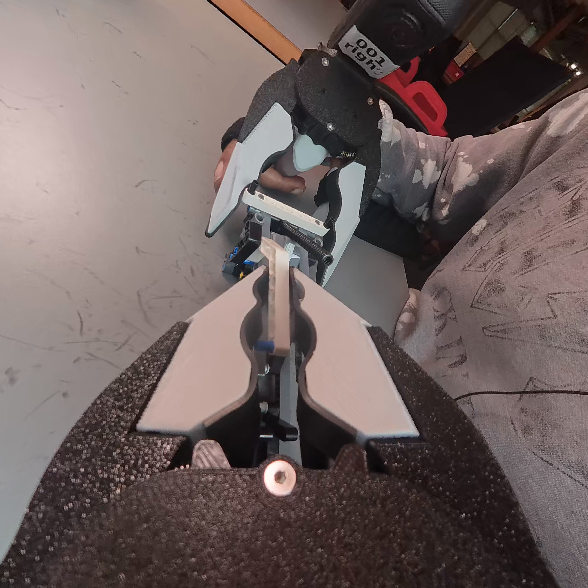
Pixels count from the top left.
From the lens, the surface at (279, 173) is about 26.7 cm away.
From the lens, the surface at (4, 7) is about 22.2 cm away.
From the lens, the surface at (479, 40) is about 466.3 cm away.
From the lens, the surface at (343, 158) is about 23.5 cm away.
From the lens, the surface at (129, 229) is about 19.0 cm away.
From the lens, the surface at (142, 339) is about 16.0 cm away.
